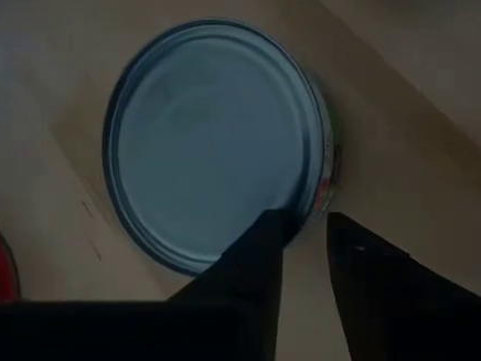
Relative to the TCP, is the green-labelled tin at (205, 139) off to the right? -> Nope.
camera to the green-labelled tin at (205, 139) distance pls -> It's roughly 11.2 cm from the lens.
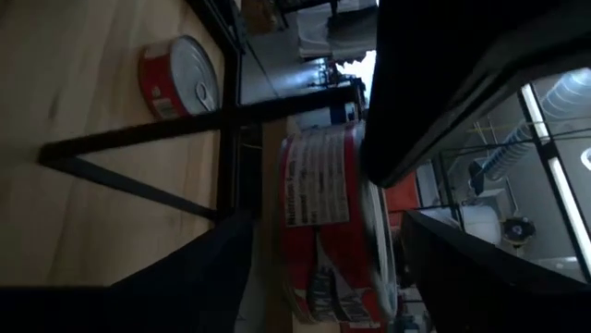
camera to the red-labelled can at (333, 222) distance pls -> It's roughly 9.3 cm from the lens.
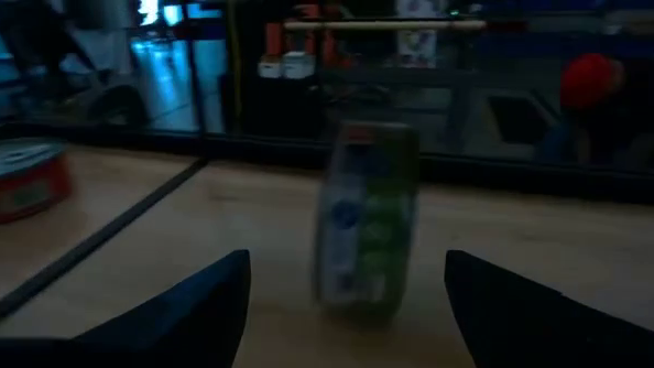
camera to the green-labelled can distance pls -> It's roughly 12.2 cm from the lens.
